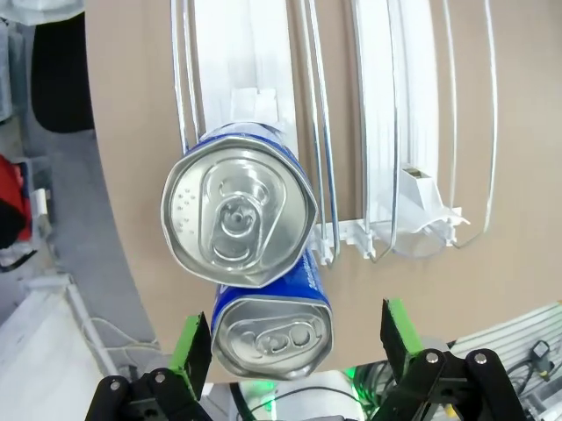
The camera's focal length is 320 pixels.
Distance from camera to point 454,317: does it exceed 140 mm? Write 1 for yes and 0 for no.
1
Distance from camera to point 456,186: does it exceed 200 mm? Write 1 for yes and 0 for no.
1
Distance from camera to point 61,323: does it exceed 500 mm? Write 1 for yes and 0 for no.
1
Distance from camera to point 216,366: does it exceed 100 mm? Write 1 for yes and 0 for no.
1
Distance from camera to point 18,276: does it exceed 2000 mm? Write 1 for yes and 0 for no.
0
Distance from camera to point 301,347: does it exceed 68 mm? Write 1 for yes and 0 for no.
1
